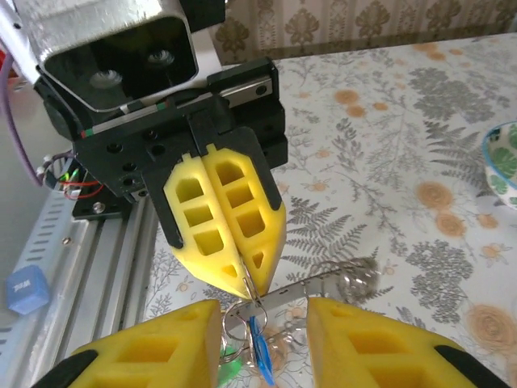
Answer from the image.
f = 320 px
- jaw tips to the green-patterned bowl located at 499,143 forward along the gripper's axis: 27 cm.
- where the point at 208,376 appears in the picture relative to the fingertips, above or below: Below.
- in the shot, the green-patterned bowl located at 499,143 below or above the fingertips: Above.
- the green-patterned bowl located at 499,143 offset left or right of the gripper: 27 cm to the right.
